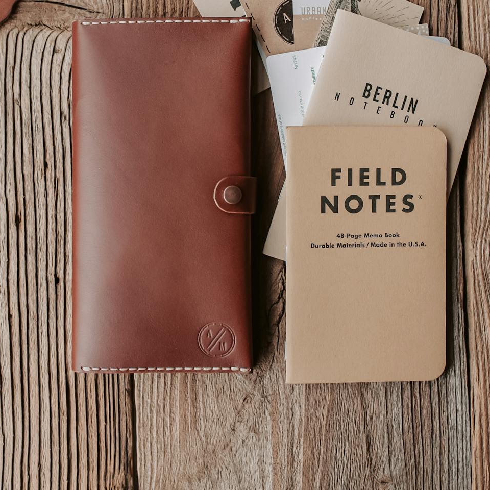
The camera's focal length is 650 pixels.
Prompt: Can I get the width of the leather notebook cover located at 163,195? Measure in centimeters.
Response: It's about 9.8 centimeters across.

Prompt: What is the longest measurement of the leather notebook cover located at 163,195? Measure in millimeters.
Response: About 191 millimeters, I think.

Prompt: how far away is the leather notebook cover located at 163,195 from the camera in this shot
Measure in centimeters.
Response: Its depth is about 35.2 centimeters.

